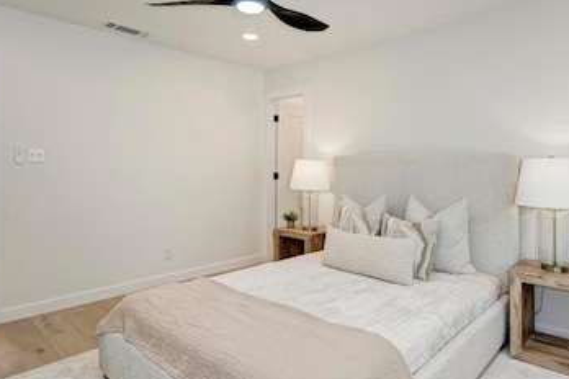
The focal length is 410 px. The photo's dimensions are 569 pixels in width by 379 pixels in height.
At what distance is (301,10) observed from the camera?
3107 millimetres

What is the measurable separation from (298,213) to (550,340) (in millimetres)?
2899

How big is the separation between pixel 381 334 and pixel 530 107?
6.89ft

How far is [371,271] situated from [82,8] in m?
2.98

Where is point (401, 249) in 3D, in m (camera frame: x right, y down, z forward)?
(0.77, 0.38, 2.65)

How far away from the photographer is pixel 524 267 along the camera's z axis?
8.71ft

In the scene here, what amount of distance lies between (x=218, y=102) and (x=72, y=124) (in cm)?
153

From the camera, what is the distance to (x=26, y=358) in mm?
2937

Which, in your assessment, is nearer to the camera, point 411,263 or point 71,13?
point 411,263

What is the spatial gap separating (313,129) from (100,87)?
212 cm

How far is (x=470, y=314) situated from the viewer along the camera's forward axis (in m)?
2.35

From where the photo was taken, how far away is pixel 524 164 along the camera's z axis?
8.43 feet

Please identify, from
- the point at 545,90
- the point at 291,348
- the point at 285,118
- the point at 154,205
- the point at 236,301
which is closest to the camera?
the point at 291,348

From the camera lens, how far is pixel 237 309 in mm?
2153

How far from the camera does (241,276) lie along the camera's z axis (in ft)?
9.17

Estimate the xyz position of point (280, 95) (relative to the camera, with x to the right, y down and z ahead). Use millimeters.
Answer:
(-24, -1146, 4915)

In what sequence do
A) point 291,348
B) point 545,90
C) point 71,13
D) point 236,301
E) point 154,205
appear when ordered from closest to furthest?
point 291,348 < point 236,301 < point 545,90 < point 71,13 < point 154,205

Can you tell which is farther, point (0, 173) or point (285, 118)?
point (285, 118)

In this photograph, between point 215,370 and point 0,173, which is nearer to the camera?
point 215,370

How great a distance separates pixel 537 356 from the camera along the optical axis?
99.5 inches

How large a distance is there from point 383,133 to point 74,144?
9.21 ft

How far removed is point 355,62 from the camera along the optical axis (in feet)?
13.3

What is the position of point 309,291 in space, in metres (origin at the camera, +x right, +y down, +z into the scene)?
(0.17, 0.60, 2.48)
